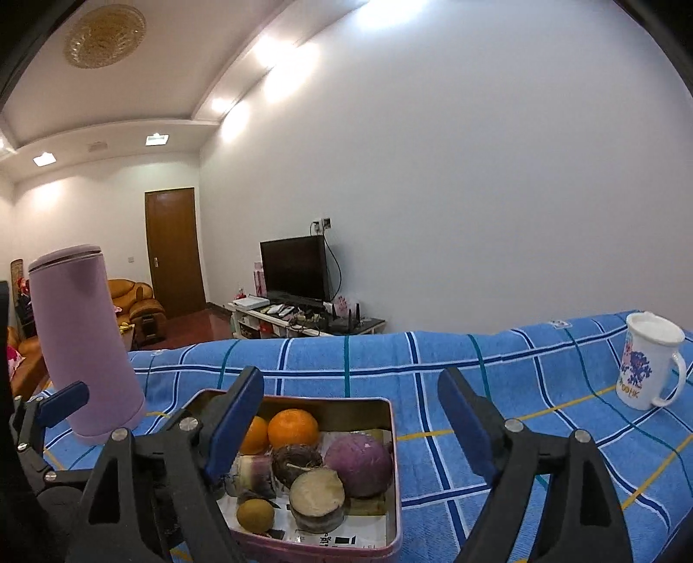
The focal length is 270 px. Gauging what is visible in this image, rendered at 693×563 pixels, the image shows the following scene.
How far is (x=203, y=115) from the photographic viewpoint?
253.1cm

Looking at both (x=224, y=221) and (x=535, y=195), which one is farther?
(x=224, y=221)

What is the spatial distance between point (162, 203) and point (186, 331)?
2130mm

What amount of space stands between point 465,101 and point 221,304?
12.440ft

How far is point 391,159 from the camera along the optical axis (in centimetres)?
136.1

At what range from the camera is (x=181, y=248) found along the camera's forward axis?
3.626 m

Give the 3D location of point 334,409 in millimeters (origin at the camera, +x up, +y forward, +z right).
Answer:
(-103, 235, -14)

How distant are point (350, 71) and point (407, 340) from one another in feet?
6.365

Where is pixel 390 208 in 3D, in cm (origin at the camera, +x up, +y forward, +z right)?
(51.3, 143.8, 23.3)

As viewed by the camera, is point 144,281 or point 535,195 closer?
point 535,195

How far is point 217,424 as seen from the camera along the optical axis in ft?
0.246

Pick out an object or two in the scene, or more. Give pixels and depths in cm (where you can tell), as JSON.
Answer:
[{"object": "white printed mug", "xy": [649, 363]}, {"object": "purple vegetable", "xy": [358, 465], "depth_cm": 15.2}]

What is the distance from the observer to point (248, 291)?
112.00 inches

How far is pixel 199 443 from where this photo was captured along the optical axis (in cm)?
6.7

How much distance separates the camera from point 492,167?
1.003 meters

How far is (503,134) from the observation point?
2.980 feet

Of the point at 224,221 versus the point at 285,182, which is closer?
the point at 285,182

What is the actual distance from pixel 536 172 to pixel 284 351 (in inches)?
48.24
